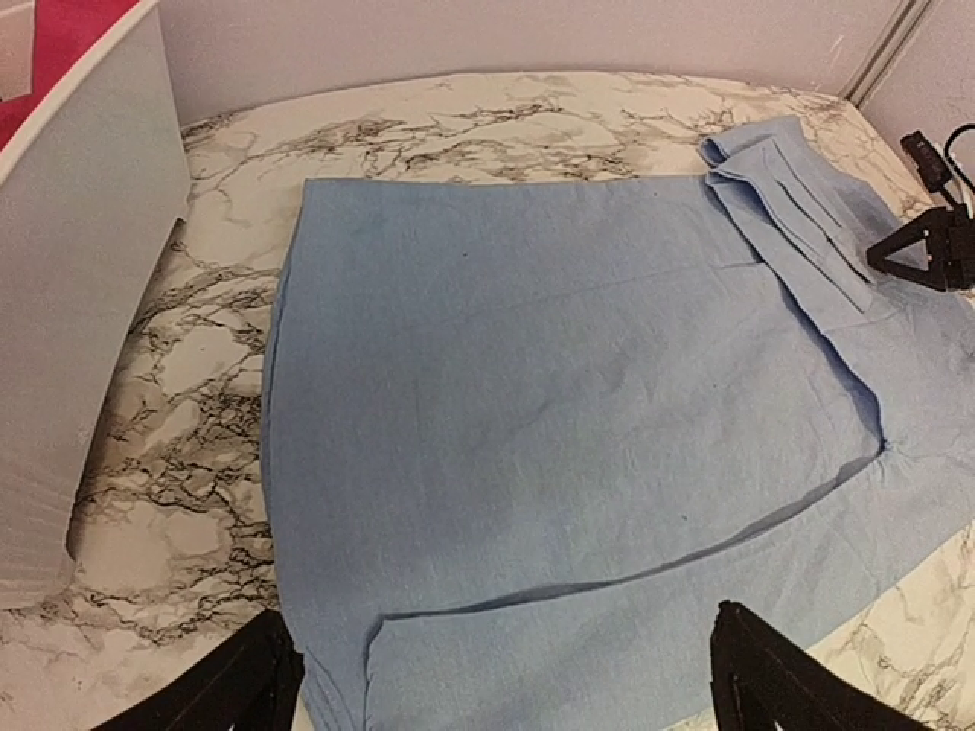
Q1. Could you estimate how far the blue cloth at <573, 414> is from the fingertips of the gripper? (in inches) Answer in JSON.
A1. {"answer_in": 7.7}

